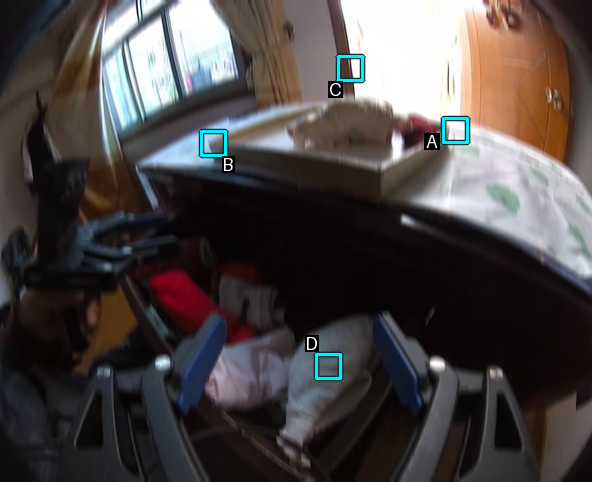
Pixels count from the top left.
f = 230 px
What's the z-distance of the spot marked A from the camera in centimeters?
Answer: 34.9
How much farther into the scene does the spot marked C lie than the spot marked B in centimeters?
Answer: 60.3
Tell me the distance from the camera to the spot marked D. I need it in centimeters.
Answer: 17.2
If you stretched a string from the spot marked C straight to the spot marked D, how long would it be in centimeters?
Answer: 135.8
